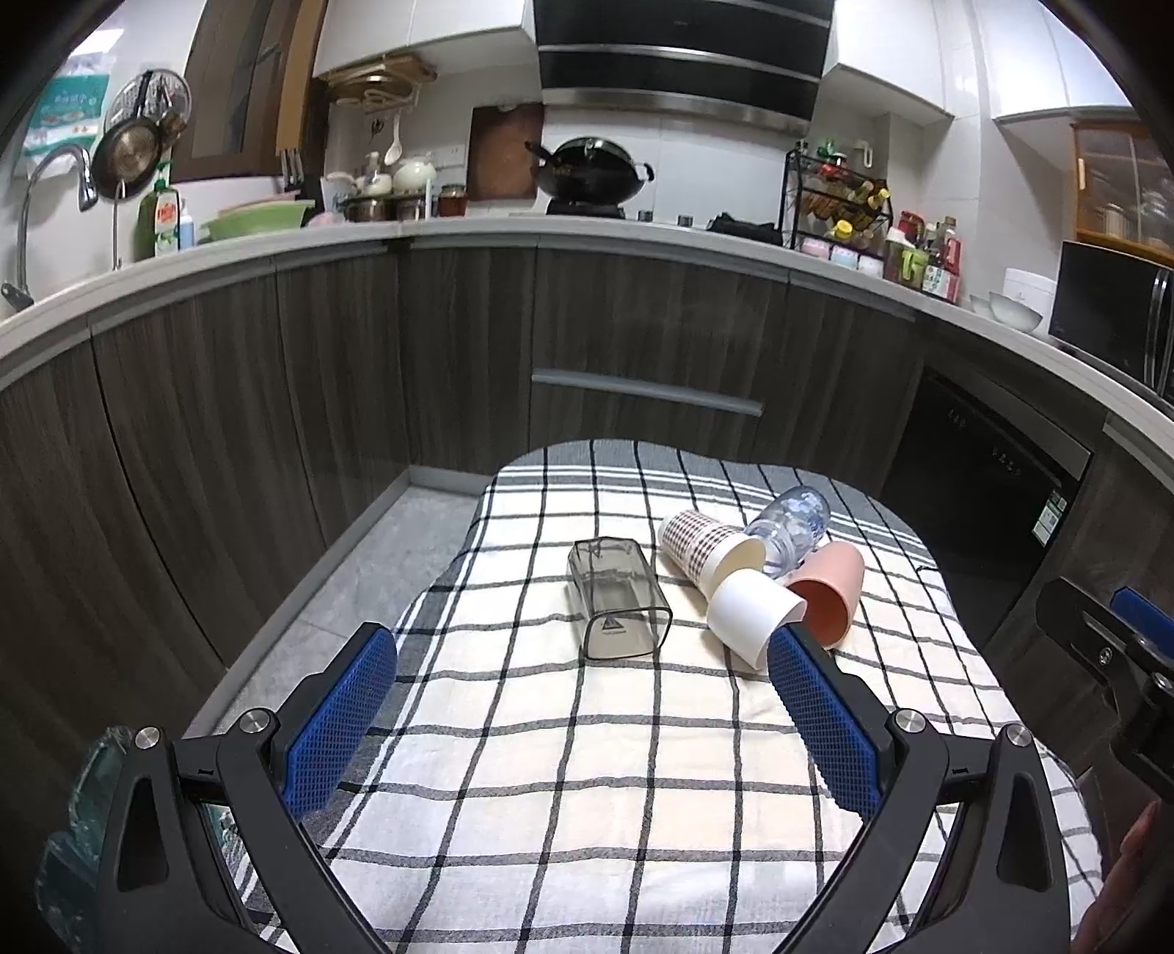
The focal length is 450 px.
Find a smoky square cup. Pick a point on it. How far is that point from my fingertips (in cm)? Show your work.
Where the fingertips would meet: at (582, 615), depth ≈ 13.1 cm
Smoky square cup: at (617, 599), depth ≈ 31.9 cm
Forward = object depth - fingertip depth = 31.9 - 13.1 = 18.8 cm
Right of the fingertips ≈ 2.5 cm
Down from the fingertips ≈ 3.8 cm
Straight-line distance = sqrt(forward^2 + right^2 + down^2) = sqrt(18.8^2 + 2.5^2 + 3.8^2) = 19.3 cm
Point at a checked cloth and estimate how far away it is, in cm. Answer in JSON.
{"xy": [558, 771], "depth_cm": 25.4}
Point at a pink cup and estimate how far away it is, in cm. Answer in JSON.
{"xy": [830, 595], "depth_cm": 33.9}
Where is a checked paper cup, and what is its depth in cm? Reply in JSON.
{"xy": [705, 547], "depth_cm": 38.5}
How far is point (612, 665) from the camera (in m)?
0.335
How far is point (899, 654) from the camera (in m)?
0.343
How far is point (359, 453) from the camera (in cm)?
105.0
